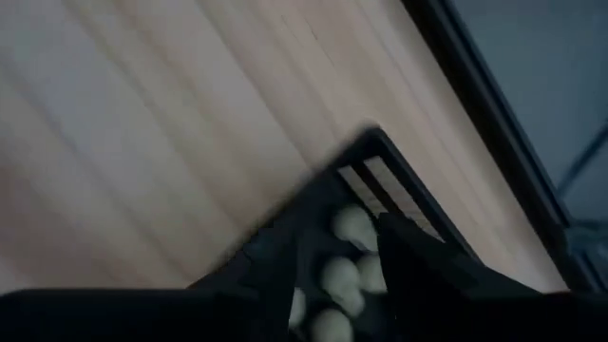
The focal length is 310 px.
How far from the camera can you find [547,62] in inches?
11.12

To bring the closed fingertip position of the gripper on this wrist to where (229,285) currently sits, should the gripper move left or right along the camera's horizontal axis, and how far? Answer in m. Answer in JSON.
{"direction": "left", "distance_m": 0.025}

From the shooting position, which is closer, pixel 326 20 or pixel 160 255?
pixel 160 255

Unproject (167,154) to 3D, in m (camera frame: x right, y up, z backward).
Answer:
(-0.072, 0.010, -0.163)

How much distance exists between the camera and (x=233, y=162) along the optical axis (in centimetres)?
17.4

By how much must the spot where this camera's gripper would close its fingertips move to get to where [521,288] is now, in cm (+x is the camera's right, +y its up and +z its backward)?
(3.1, -0.4, 5.0)

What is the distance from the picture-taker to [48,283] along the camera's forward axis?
0.464 feet

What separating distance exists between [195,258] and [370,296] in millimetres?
106

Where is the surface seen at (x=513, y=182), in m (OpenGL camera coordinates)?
(0.168, -0.008, -0.248)

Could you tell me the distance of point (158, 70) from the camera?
16.3cm

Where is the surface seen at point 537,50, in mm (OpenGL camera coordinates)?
(210, 111, -278)

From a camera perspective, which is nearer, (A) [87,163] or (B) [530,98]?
(A) [87,163]

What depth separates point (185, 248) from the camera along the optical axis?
16.3 cm

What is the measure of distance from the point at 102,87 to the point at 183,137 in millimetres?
45

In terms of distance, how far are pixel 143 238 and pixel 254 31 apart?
5.15 inches

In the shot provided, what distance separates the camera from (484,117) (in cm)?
23.1

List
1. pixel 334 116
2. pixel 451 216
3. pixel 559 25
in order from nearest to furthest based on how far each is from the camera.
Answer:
1. pixel 334 116
2. pixel 451 216
3. pixel 559 25

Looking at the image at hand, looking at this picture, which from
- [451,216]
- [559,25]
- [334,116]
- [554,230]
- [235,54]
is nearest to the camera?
[235,54]

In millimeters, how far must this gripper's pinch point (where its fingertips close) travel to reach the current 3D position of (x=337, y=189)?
84

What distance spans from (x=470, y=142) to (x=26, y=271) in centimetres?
28.2

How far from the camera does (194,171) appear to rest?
16.7 cm

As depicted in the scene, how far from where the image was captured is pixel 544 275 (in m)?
0.26

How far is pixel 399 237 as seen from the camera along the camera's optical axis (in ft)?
0.28

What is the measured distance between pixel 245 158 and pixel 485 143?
190mm

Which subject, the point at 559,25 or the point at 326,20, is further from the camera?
the point at 559,25

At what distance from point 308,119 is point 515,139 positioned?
0.532ft

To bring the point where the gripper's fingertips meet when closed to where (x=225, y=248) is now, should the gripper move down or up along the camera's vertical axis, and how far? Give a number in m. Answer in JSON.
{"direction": "down", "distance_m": 0.023}
